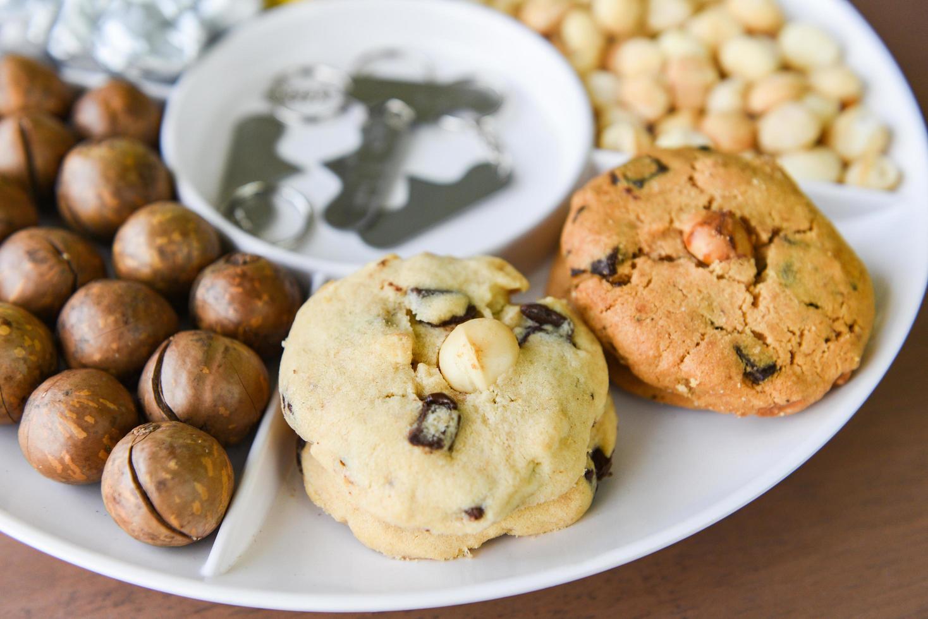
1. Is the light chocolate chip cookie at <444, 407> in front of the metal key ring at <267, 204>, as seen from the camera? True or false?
True.
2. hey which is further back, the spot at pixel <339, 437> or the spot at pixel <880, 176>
The spot at pixel <880, 176>.
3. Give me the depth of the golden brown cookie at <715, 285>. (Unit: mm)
225 mm.
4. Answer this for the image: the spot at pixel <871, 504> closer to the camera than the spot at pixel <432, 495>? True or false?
False.
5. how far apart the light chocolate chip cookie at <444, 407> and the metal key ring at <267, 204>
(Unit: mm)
99 mm.
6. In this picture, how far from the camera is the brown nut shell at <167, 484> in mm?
198 mm.
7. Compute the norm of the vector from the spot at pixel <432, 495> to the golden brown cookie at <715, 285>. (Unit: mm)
74 mm.
